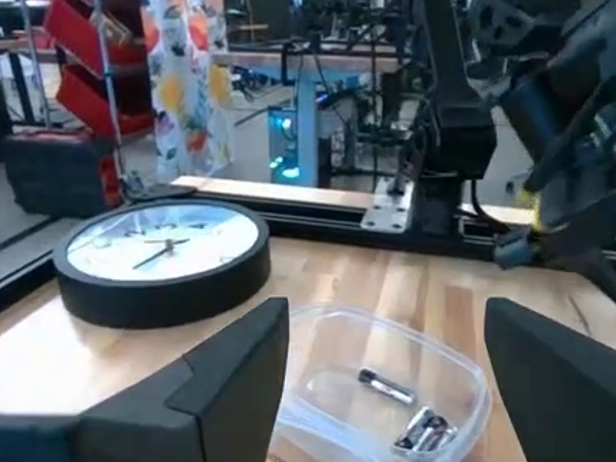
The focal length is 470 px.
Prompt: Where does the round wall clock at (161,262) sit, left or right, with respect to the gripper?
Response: Left

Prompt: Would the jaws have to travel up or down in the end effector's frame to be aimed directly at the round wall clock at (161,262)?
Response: Down

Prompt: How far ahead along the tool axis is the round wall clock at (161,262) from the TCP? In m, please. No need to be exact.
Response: 0.30 m

